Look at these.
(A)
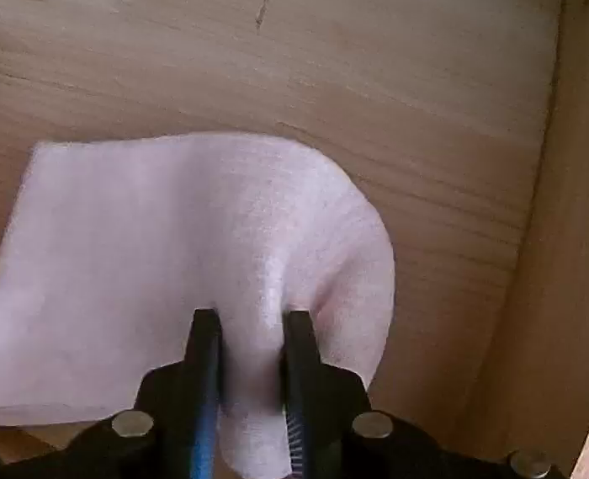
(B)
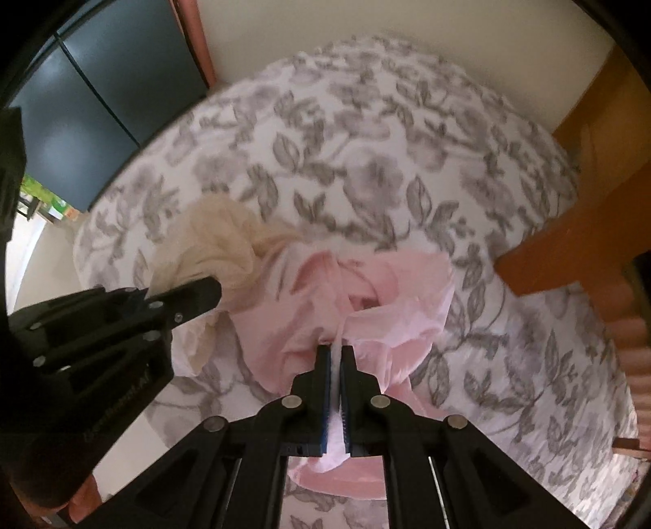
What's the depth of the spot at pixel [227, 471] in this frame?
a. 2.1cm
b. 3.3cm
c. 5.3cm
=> c
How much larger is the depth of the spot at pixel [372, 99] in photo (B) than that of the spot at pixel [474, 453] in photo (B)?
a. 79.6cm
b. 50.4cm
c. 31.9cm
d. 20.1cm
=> d
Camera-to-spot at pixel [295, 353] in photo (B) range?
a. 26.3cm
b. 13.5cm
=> b
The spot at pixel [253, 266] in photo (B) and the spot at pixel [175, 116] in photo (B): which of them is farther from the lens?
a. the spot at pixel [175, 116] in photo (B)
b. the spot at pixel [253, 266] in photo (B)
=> a
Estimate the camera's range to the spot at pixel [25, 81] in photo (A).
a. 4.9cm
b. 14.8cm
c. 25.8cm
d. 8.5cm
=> b
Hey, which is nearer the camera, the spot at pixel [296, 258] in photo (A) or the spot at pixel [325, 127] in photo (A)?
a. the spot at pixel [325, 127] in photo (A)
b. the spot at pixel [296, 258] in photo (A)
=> b
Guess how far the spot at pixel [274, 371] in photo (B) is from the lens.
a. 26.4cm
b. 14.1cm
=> b
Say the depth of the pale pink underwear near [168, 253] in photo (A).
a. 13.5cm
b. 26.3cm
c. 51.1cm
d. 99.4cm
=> a
